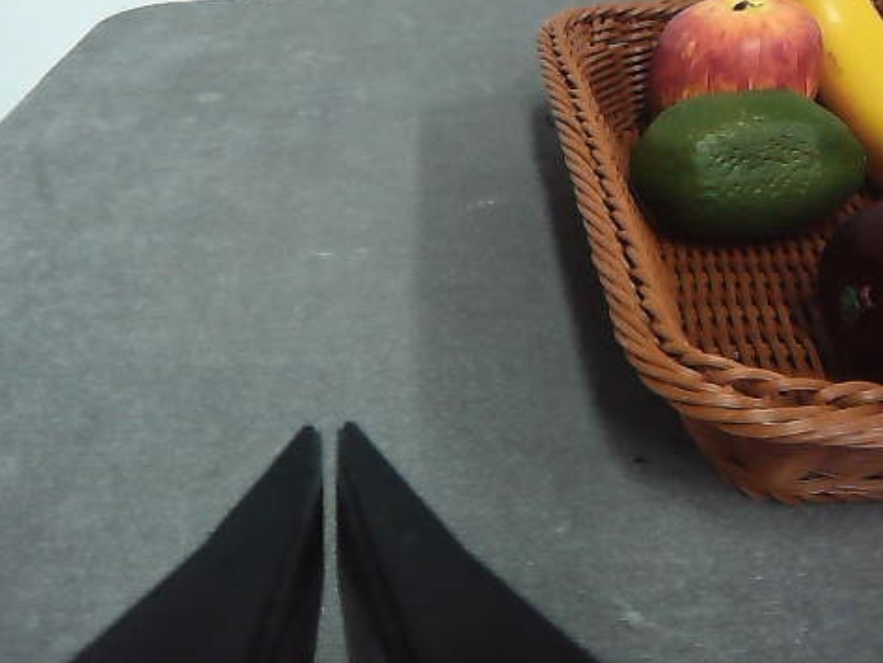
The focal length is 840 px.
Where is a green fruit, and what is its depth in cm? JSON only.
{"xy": [746, 162], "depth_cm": 32.9}
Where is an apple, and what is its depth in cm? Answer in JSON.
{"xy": [746, 40], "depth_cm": 36.7}
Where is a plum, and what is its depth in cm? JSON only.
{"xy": [865, 265], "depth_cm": 27.3}
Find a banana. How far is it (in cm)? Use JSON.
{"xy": [865, 92], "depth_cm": 35.2}
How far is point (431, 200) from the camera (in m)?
0.446
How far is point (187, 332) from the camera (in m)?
0.372
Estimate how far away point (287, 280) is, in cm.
39.8
